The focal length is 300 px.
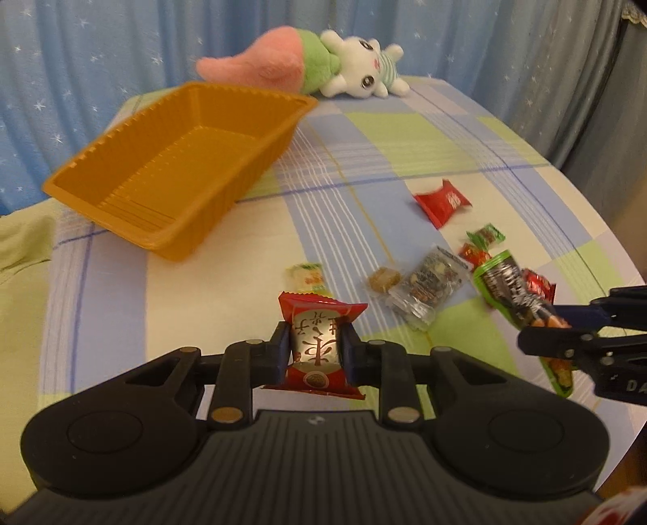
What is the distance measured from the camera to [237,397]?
0.219ft

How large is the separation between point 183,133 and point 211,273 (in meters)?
0.25

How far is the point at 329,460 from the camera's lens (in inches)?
1.86

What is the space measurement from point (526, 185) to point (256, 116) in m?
0.41

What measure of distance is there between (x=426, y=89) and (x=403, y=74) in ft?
0.46

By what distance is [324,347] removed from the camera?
127 millimetres

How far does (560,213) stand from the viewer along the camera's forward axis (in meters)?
0.35

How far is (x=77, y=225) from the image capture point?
27.0cm

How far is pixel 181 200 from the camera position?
29.7 cm

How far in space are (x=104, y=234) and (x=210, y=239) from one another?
0.13 metres

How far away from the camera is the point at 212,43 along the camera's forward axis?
0.53m

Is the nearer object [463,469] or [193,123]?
[463,469]

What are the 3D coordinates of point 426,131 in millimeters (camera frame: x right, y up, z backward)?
(179, 202, -439)

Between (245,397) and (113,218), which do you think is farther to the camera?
(113,218)

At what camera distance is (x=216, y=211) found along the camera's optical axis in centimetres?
25.0

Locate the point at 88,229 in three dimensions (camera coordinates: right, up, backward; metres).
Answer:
(-0.257, 0.030, -0.268)

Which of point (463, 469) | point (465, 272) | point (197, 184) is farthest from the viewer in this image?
point (197, 184)
